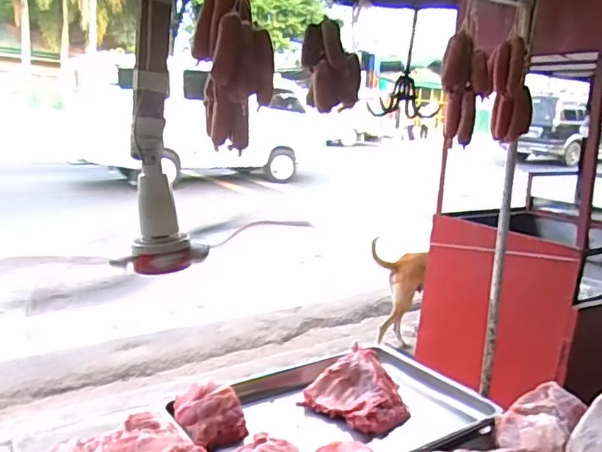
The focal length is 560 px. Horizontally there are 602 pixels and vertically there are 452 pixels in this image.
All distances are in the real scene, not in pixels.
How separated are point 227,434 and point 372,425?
274 mm

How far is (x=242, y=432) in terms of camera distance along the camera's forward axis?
1048 millimetres

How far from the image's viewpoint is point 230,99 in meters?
0.76

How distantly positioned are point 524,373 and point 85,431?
171.8cm

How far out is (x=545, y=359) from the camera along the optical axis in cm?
179.4

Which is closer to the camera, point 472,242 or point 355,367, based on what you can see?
point 355,367

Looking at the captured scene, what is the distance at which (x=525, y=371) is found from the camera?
1868 mm

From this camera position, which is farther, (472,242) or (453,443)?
(472,242)

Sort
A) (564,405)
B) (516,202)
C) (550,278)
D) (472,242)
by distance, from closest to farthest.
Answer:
(564,405), (550,278), (472,242), (516,202)

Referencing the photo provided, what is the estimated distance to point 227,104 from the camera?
0.76 metres

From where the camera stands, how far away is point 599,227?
2.15 meters

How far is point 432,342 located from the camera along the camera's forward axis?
7.126ft

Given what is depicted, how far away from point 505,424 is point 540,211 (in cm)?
166.3

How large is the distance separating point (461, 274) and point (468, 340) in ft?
0.78

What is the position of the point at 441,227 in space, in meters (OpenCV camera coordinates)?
(0.529, 0.004, 2.104)

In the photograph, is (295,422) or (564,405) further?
(295,422)

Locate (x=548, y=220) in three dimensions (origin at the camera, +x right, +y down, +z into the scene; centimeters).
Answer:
(108.3, -2.3, 245.0)

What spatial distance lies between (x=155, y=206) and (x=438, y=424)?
748 mm

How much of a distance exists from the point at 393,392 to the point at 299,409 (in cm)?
20.2

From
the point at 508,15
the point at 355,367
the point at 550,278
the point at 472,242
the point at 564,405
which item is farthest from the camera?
the point at 472,242

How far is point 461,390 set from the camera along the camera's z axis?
1183 mm

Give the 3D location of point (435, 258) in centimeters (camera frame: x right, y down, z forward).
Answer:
(51.3, 12.5, 213.4)

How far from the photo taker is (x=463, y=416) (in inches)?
44.20
